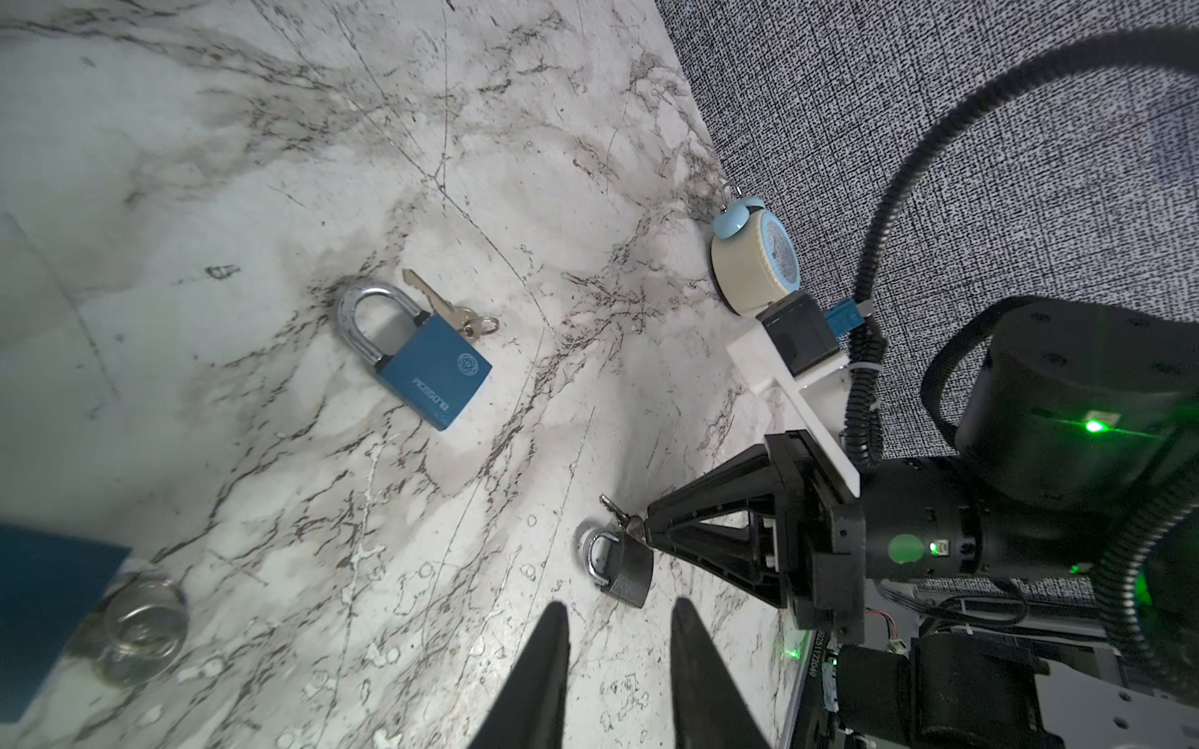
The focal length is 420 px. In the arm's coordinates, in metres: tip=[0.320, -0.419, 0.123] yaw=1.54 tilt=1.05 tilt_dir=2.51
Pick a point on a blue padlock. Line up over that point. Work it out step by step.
Blue padlock: at (434, 372)
Where the gripper would land: (614, 626)
Error right in the image ≈ -0.010 m
Error up in the image ≈ 0.081 m
Image right, in the arm's axes = (cos(yaw), sin(yaw)) = (cos(1.54), sin(1.54)) = (0.031, 1.000)
Image up, in the arm's axes = (-sin(yaw), cos(yaw)) = (-1.000, 0.031)
Move = error right · image right + error up · image up = -0.010 · (0.031, 1.000) + 0.081 · (-1.000, 0.031) = (-0.081, -0.007) m
New position = tip + move = (0.320, -0.419) + (-0.081, -0.007) = (0.239, -0.426) m
Distance to move = √((-0.081)² + (-0.007)²) = 0.081 m
Lined up already (within 0.02 m)? 0.081 ≥ 0.02, so no
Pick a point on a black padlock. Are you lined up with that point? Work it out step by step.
Black padlock: at (626, 575)
Where the gripper would land: (614, 626)
Error right in the image ≈ 0.110 m
Error up in the image ≈ 0.000 m
Image right, in the arm's axes = (cos(yaw), sin(yaw)) = (cos(1.54), sin(1.54)) = (0.031, 1.000)
Image up, in the arm's axes = (-sin(yaw), cos(yaw)) = (-1.000, 0.031)
Move = error right · image right + error up · image up = 0.110 · (0.031, 1.000) + 0.000 · (-1.000, 0.031) = (0.003, 0.110) m
New position = tip + move = (0.320, -0.419) + (0.003, 0.110) = (0.323, -0.309) m
Distance to move = √(0.003² + 0.110²) = 0.110 m
Lined up (within 0.02 m)? 0.110 ≥ 0.02, so no
